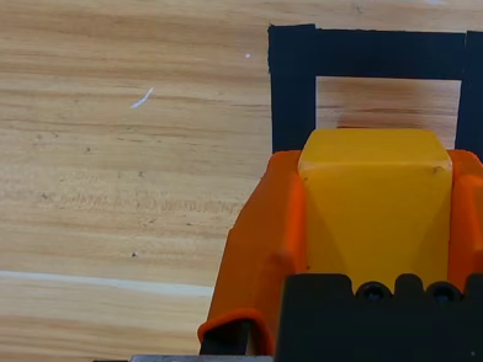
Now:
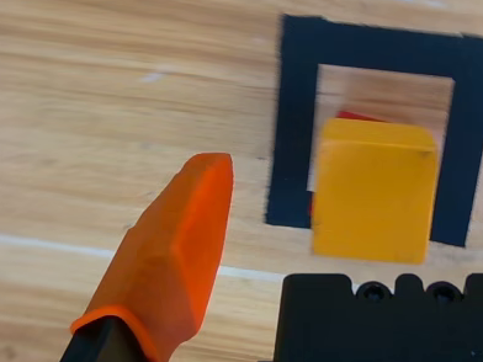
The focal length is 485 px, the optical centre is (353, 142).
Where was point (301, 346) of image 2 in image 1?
on the gripper
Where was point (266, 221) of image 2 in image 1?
hidden
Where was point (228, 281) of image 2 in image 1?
out of view
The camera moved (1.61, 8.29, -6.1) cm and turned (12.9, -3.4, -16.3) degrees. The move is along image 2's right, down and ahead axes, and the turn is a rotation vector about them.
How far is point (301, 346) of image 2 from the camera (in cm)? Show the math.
In image 1: it moves with the camera, so can't triangulate
Depth: about 7.0 cm
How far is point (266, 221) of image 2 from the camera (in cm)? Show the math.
In image 1: hidden, so can't triangulate
Depth: about 27.7 cm
